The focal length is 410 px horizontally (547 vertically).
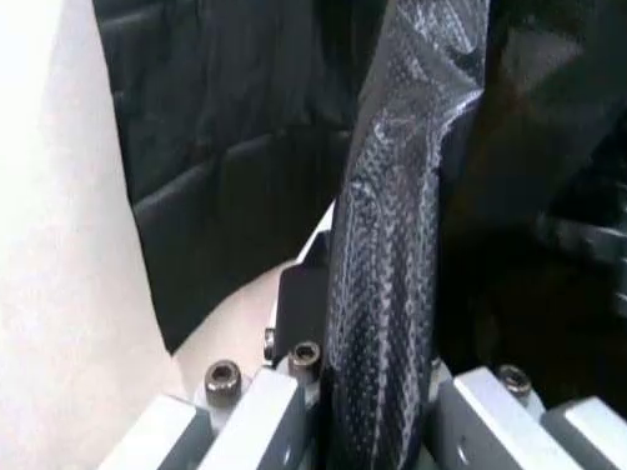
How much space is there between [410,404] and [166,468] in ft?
0.161

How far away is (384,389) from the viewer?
8.6 cm

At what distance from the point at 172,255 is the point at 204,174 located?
0.203ft

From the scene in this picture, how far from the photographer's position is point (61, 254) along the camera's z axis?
0.357m

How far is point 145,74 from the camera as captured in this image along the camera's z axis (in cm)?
30.0

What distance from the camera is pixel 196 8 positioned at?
0.322 m

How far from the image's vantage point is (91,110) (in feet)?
1.088

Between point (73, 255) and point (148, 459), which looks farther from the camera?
point (73, 255)

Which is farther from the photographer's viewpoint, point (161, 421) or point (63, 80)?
point (63, 80)

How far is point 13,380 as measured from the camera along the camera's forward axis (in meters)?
0.375

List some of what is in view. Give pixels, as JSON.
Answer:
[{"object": "bag", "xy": [400, 168]}]

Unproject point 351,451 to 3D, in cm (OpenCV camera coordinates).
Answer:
(0.8, 3.6, 8.8)

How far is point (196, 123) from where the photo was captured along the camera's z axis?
13.81 inches

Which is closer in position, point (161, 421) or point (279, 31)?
point (161, 421)

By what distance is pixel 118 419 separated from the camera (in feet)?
1.428

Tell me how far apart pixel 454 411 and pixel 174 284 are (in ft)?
1.029

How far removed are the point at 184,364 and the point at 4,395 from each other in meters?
0.170

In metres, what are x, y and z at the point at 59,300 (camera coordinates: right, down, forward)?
(-0.237, 0.046, 0.369)
